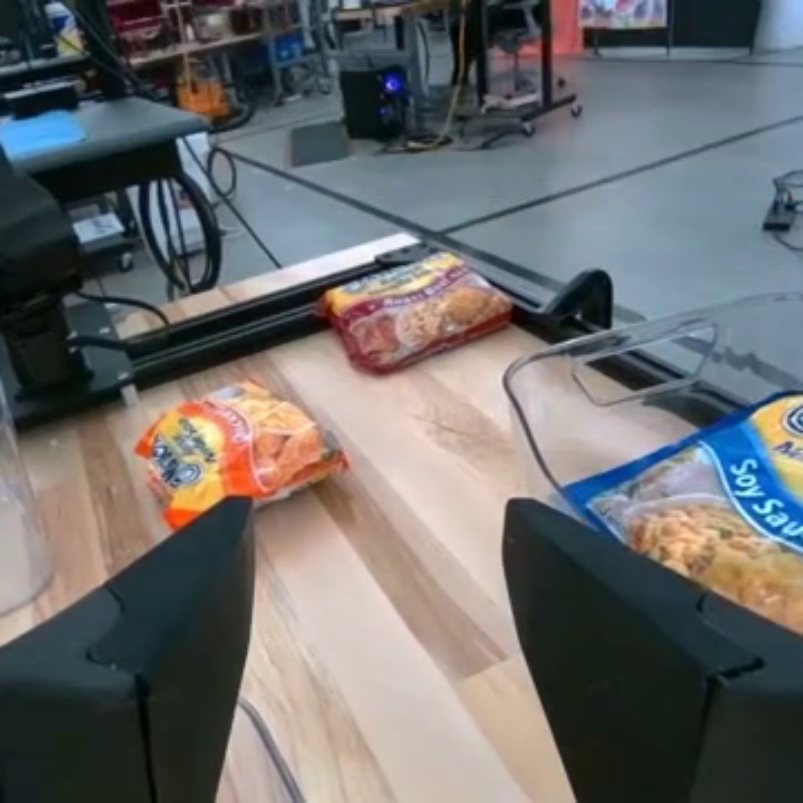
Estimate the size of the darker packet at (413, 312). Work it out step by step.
True span ≈ 13.2 cm
Opposite edges: (339, 338), (493, 286)
Apparent span = √((493 - 339)² + (338 - 286)²) = 163 px
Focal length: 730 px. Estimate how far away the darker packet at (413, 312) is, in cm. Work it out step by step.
Depth = focal length × true span / apparent span = 730 × 13.2 / 163 = 59.1 cm
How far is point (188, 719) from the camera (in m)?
0.07
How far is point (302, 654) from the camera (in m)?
0.35
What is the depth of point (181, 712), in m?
0.07
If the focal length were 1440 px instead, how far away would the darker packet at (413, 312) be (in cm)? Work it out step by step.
Depth = focal length × true span / apparent span = 1440 × 13.2 / 163 = 116.6 cm
